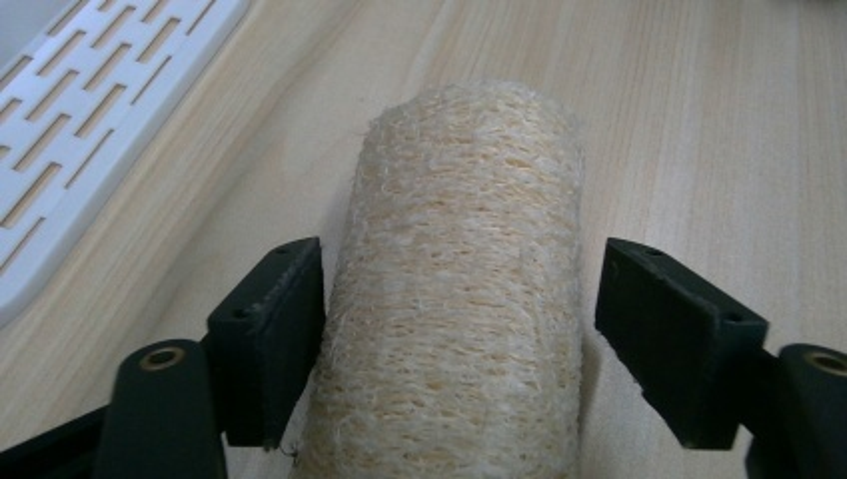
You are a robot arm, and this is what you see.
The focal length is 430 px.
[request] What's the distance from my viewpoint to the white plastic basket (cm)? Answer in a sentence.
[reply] The camera is 13.6cm from the white plastic basket.
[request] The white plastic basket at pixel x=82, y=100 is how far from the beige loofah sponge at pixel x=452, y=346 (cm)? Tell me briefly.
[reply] Roughly 14.7cm.
